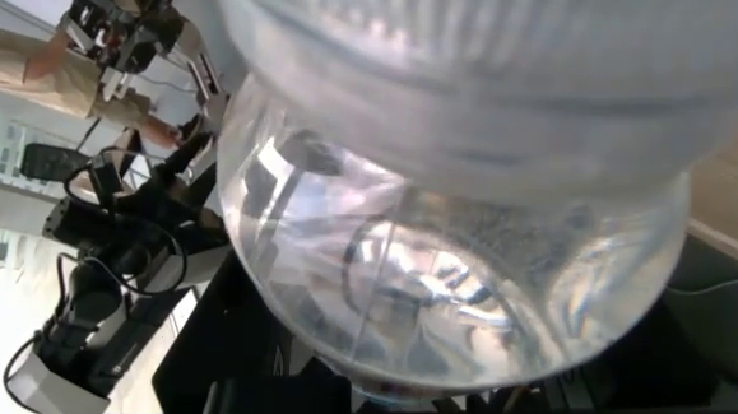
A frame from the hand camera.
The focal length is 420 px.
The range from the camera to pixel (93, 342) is 64 cm.
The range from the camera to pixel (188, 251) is 61 cm.
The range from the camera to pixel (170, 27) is 159 cm.
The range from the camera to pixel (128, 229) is 59 cm.
